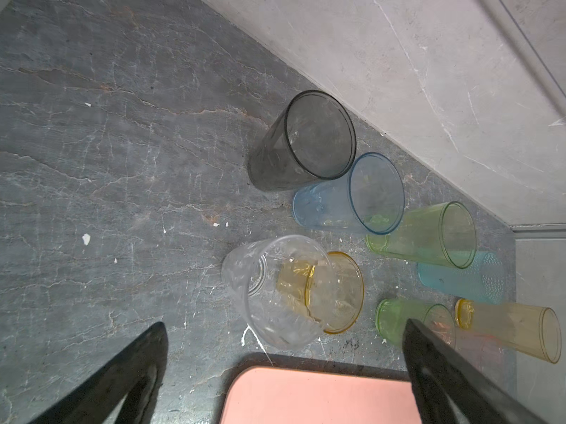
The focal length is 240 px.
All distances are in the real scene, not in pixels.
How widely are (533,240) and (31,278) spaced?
108.8 centimetres

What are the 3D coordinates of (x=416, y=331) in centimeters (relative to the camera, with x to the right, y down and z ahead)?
(5.0, 4.2, 9.0)

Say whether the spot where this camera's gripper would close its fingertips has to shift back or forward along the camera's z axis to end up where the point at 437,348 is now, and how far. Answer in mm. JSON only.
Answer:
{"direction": "back", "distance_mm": 17}

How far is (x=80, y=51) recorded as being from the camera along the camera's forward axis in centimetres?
25.9

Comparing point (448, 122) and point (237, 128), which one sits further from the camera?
point (448, 122)

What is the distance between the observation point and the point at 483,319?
483 mm

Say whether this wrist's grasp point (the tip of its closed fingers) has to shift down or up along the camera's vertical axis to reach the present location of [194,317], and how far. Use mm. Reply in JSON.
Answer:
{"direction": "down", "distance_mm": 68}

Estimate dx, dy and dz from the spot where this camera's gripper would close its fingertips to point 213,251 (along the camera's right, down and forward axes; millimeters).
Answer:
(-88, -1, 207)

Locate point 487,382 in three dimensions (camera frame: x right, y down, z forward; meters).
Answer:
(0.054, 0.042, 0.064)

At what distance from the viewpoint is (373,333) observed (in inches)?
16.16

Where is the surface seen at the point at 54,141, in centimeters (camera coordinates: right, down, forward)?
(-23.2, -6.7, 24.3)

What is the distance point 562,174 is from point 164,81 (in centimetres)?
74.2

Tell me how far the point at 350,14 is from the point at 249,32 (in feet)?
0.497

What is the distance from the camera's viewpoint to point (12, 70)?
233 millimetres

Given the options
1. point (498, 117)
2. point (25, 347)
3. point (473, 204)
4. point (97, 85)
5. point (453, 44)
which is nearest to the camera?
point (25, 347)

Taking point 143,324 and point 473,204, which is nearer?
point 143,324

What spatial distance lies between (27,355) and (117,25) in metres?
0.333

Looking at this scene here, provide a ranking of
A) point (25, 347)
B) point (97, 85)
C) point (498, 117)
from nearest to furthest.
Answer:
point (25, 347), point (97, 85), point (498, 117)

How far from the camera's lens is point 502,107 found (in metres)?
0.371

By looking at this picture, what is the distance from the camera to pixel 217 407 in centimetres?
28.9

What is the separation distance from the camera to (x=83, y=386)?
0.066 metres

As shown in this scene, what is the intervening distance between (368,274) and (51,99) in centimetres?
47.5

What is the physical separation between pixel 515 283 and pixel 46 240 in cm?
99.2

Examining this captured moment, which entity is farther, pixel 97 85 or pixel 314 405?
pixel 314 405

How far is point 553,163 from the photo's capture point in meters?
0.447

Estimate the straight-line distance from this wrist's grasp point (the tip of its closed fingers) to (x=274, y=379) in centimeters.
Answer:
27.2

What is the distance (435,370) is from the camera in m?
0.076
